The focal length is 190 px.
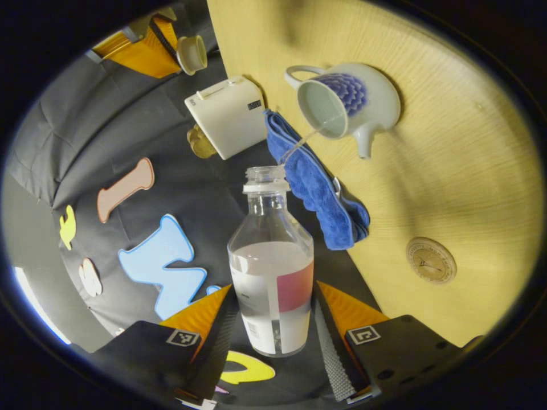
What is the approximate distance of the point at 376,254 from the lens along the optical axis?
337mm

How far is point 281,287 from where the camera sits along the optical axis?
0.323ft

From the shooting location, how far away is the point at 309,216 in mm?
487

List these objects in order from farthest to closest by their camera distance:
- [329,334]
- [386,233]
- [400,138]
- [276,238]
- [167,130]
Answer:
[167,130], [386,233], [400,138], [276,238], [329,334]

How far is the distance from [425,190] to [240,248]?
196 millimetres

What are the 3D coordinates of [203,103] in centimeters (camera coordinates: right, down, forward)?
(-13.9, -23.4, 29.4)

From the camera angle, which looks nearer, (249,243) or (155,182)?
(249,243)

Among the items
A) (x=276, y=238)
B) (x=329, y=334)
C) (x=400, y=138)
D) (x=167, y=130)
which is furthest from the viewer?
(x=167, y=130)

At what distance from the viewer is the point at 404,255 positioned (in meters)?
0.242

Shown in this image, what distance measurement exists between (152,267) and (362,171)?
598 mm

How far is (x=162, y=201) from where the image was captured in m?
0.445

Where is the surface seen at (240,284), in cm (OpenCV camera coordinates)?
(-2.1, 5.8, 10.5)

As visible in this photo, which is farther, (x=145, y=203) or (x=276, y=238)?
(x=145, y=203)

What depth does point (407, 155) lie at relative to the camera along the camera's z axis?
0.146m

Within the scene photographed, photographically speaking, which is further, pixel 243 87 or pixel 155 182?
pixel 155 182

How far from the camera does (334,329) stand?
70mm

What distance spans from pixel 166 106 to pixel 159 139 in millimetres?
112

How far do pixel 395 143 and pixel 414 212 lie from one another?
0.102 meters

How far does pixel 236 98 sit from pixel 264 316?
403mm

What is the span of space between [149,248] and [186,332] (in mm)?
514

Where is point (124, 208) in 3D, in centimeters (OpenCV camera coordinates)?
(-46.9, 1.0, 43.3)

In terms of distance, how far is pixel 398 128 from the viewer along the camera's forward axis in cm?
13.3

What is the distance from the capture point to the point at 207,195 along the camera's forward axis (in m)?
0.463
